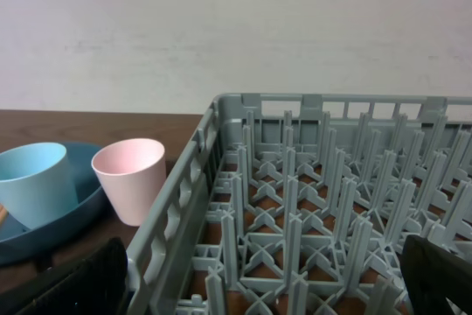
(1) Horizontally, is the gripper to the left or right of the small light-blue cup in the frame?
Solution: right
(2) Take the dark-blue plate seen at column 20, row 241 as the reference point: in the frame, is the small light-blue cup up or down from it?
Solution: up
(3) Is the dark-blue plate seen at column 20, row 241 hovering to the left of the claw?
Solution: yes
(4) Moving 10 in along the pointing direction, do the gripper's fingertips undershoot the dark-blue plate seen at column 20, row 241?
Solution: no
